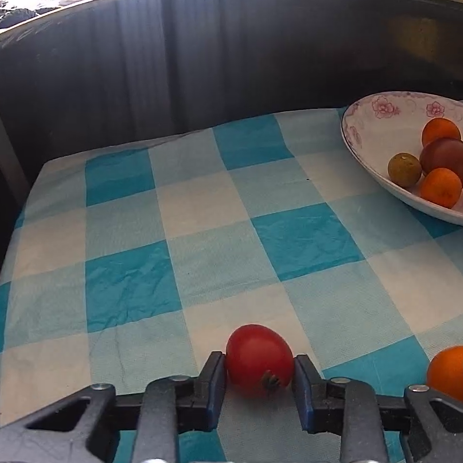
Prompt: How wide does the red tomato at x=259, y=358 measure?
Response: 1.1 inches

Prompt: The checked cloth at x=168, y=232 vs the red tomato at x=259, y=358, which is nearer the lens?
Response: the red tomato

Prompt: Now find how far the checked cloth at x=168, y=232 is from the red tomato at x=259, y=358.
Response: 4.7 inches

